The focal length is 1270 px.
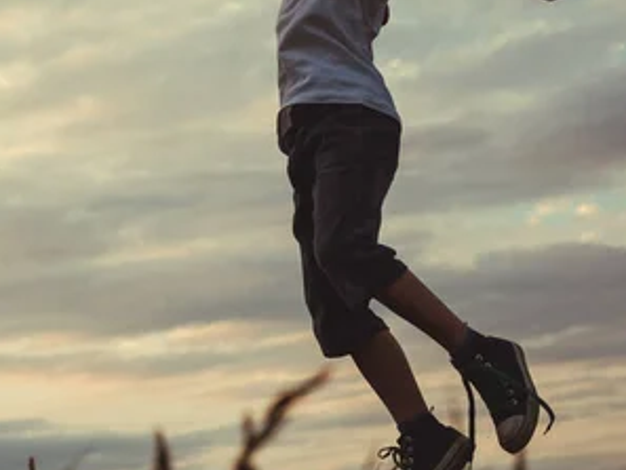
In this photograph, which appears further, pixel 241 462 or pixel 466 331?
pixel 466 331

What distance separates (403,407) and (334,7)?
1921 mm

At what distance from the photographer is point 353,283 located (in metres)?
5.78

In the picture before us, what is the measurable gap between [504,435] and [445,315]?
23.6 inches

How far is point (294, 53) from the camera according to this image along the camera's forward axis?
6.19 m

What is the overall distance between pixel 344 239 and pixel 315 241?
238mm

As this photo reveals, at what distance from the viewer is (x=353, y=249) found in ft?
18.9

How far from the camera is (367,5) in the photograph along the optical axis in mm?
6253

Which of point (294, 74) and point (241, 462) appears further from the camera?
point (294, 74)

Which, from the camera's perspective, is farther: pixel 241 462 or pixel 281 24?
pixel 281 24

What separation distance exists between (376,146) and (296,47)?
703mm

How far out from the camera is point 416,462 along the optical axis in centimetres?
577

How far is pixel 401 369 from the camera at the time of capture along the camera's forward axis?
6019 mm

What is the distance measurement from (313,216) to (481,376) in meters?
1.09

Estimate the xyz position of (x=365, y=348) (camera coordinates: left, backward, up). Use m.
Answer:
(-0.24, -6.06, -0.53)

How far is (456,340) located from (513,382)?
32 cm

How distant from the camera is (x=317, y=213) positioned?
19.4 ft

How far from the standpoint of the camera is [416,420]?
5899 millimetres

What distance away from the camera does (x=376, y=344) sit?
6.05 metres

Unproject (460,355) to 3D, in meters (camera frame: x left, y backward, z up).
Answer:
(-0.66, -5.85, -0.54)

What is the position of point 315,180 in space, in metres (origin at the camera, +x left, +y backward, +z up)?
(-0.01, -6.10, 0.26)
